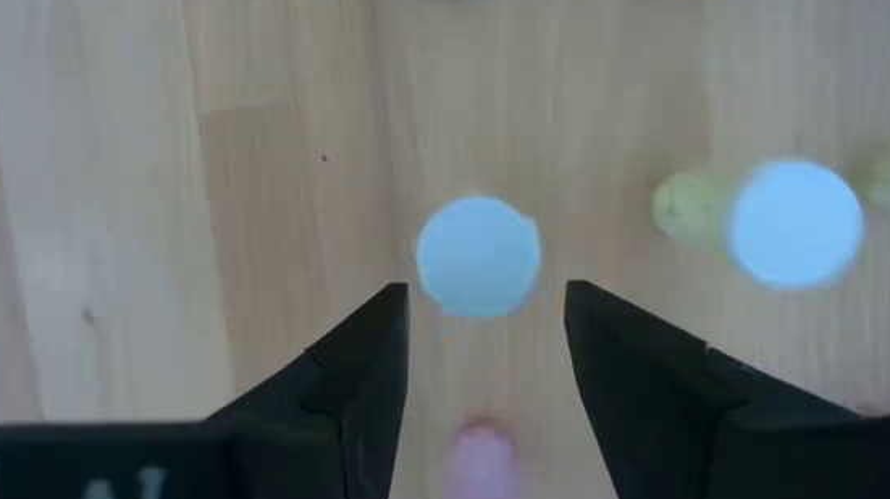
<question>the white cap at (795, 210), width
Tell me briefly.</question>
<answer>It's about 0.027 m across.</answer>
